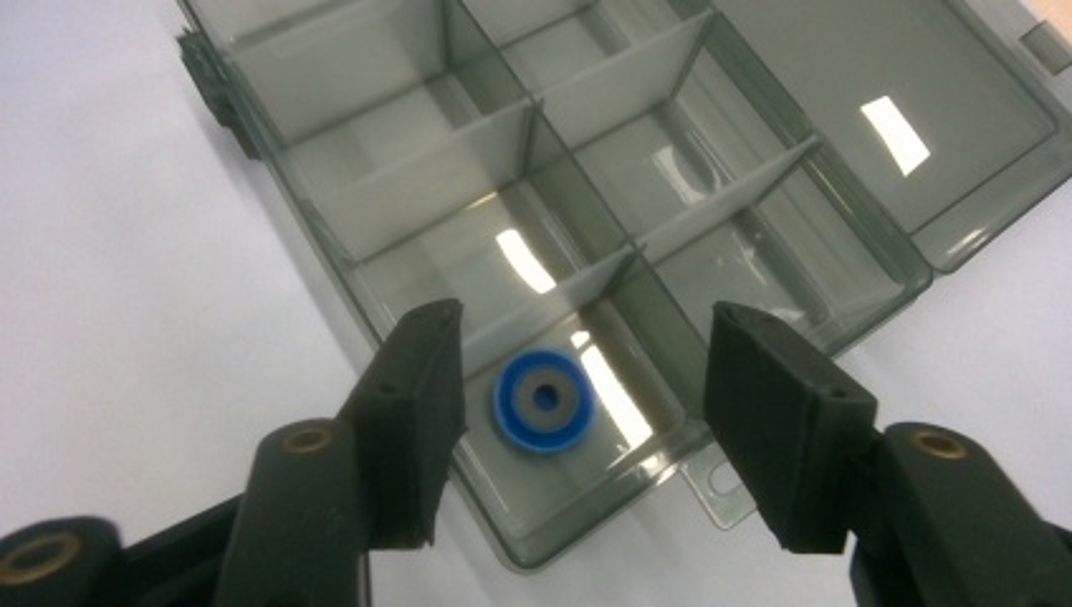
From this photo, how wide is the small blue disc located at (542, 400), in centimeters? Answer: Around 2.8 centimeters, I'd say.
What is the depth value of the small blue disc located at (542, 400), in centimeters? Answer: Roughly 16.0 centimeters from the viewpoint.
